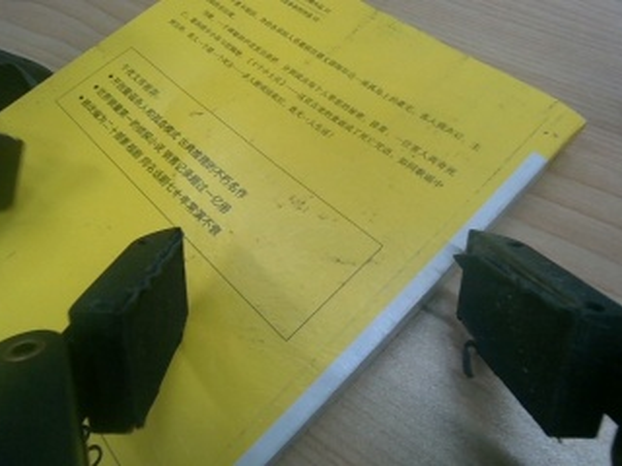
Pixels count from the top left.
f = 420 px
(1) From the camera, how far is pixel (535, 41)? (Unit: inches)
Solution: 6.4 in.
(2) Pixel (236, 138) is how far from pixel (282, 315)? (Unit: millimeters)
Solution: 58 mm.
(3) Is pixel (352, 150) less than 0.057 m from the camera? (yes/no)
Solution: No.
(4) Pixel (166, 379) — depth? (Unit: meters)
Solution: 0.085 m.
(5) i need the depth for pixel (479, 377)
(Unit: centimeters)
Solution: 10.3 cm.
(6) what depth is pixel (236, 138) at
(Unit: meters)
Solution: 0.128 m.
